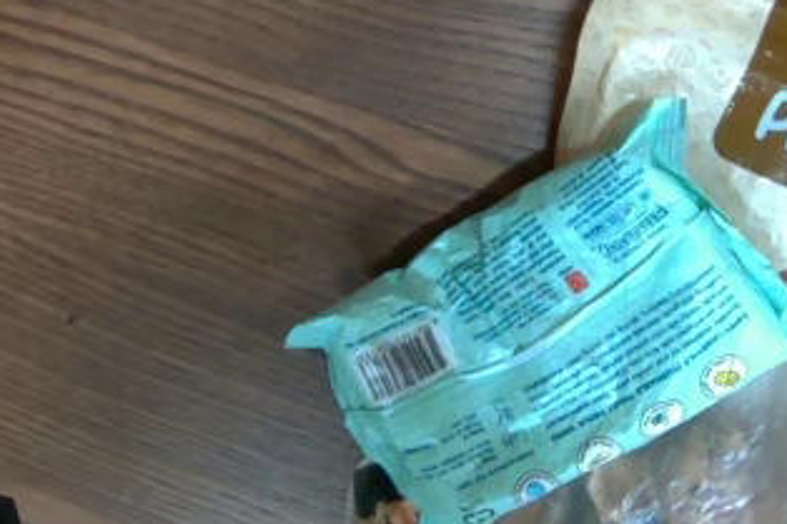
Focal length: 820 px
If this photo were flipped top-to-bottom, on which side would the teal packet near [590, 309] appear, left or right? right
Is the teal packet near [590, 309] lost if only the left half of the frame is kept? yes
